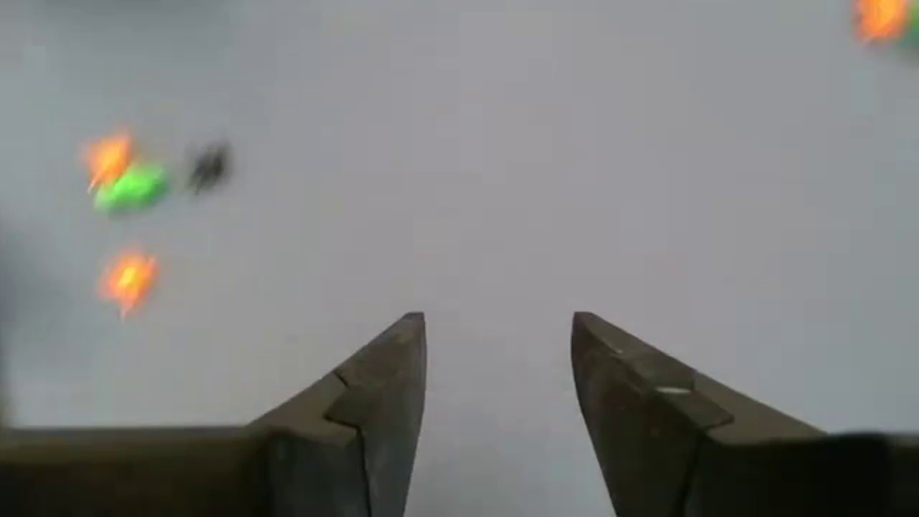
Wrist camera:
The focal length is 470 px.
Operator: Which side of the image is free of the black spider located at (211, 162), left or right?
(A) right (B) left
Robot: (A)
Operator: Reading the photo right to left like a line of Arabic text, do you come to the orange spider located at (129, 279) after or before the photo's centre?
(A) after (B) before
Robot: (A)
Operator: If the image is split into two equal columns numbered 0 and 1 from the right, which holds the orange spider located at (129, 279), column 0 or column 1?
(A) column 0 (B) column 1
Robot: (B)
